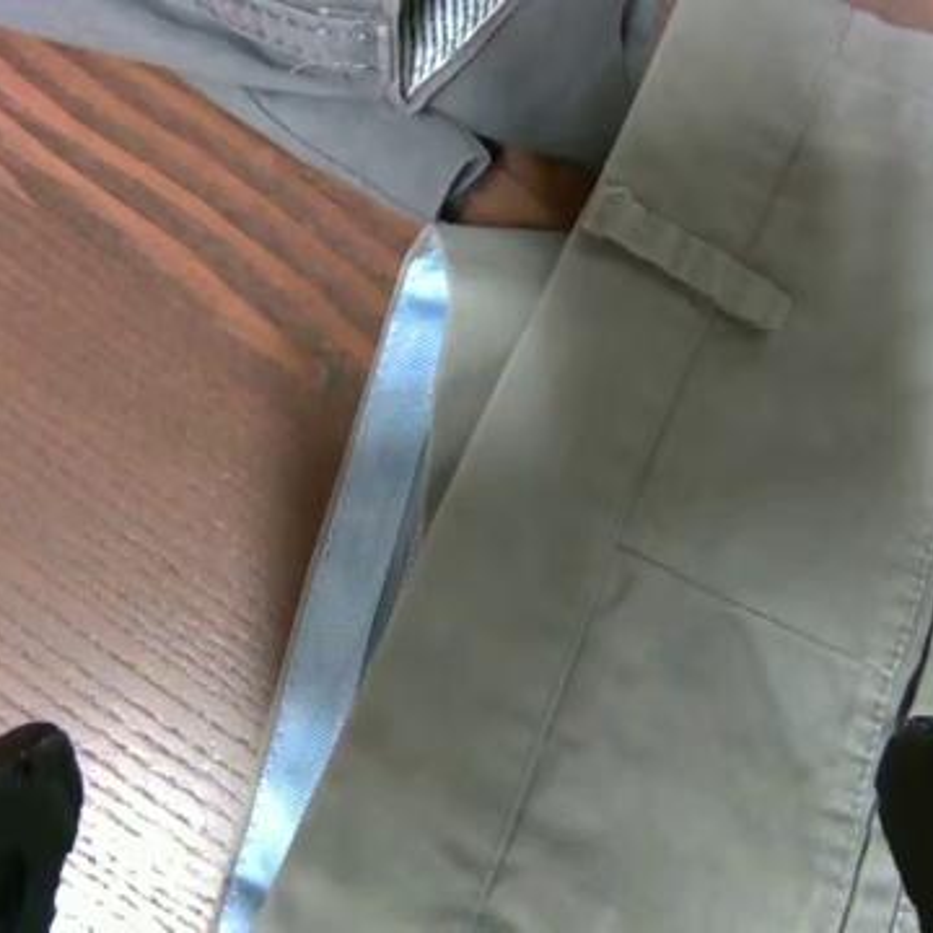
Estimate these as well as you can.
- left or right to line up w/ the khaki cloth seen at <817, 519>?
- right
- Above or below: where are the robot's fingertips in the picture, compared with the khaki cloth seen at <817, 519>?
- below
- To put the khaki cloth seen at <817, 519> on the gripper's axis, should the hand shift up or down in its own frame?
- down
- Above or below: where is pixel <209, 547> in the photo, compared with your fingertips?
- above
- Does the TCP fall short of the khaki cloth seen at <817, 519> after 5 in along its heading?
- no
